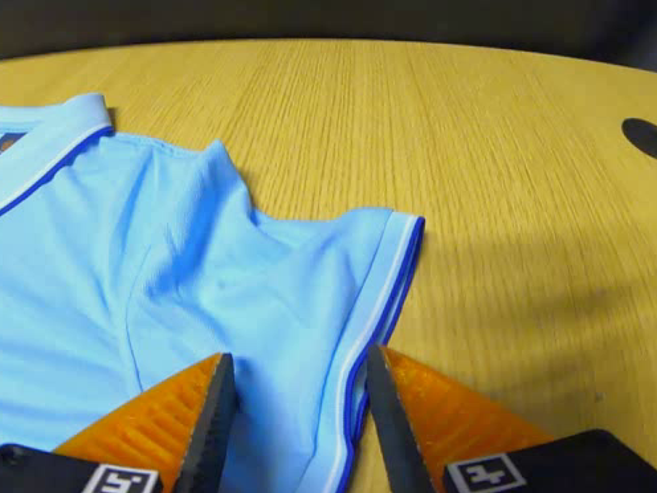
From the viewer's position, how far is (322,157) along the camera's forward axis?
0.23 m

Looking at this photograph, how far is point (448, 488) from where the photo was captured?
0.237ft

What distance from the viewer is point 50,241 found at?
0.616ft

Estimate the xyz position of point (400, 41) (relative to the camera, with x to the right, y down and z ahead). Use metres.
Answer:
(0.067, -0.199, 0.326)

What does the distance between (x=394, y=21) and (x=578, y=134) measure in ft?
0.64

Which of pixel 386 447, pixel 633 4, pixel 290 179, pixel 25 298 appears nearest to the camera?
pixel 386 447

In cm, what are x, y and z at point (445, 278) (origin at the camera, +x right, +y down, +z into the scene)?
(5.0, 1.7, 17.8)

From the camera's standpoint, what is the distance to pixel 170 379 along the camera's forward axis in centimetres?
12.5

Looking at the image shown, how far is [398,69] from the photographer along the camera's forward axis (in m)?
0.29

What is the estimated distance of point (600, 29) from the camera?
30.0cm

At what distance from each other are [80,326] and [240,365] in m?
0.08

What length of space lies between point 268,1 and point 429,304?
308 millimetres

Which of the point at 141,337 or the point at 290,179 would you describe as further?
the point at 290,179

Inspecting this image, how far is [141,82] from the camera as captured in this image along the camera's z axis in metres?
0.29

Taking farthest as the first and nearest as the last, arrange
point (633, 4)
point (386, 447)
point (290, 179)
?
point (633, 4), point (290, 179), point (386, 447)

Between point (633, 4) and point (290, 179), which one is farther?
point (633, 4)

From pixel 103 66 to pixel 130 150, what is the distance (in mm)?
160

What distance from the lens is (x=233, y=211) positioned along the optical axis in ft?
0.65

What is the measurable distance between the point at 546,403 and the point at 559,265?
2.95 inches

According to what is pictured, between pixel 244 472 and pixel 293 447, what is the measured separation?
20mm

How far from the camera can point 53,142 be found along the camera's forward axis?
231mm

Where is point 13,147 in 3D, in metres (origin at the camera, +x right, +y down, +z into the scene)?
(-0.220, -0.069, 0.229)

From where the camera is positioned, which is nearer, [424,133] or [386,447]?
[386,447]
